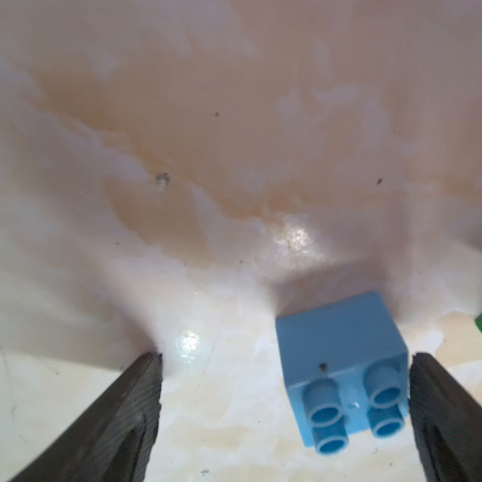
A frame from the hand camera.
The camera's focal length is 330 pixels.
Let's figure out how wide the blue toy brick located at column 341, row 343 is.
roughly 3.0cm
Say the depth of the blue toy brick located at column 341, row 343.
roughly 8.4cm
